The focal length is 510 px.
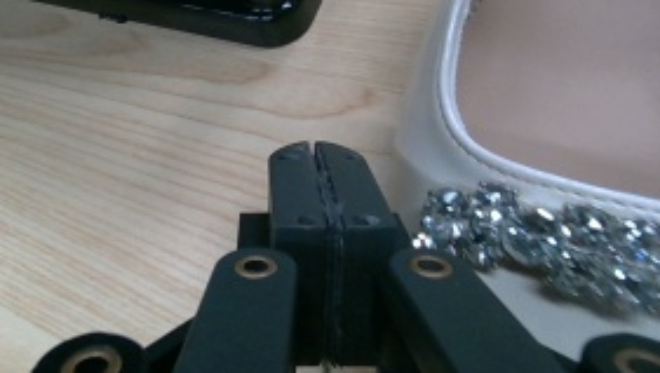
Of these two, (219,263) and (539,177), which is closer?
(219,263)

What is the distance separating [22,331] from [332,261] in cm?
10.7

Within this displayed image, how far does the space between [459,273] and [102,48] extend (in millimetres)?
149

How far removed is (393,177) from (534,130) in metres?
0.04

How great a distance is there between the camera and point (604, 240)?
0.306 ft

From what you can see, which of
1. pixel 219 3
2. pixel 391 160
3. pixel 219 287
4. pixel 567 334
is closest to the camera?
pixel 219 287

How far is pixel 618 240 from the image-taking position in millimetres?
93

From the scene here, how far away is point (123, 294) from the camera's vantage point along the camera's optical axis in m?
0.14

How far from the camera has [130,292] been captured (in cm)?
13.5

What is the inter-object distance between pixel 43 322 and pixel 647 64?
17.3 cm

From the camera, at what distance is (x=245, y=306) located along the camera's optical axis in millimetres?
64

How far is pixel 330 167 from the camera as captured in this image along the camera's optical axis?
0.318ft

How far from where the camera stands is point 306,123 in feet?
0.48

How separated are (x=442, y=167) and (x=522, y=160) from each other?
0.04 metres

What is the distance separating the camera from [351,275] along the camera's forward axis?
0.08 metres

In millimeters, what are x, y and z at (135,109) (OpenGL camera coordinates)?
(-62, 25, -157)

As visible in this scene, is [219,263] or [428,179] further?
[428,179]

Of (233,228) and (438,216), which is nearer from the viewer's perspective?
(438,216)

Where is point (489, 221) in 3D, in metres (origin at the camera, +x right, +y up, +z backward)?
(0.028, -0.006, -0.096)

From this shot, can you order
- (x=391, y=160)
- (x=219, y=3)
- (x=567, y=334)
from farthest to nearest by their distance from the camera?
(x=219, y=3) > (x=391, y=160) > (x=567, y=334)

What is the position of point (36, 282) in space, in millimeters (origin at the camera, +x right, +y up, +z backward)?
(-85, -28, -140)

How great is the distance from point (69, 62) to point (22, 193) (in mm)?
50

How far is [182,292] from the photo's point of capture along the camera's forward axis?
133mm
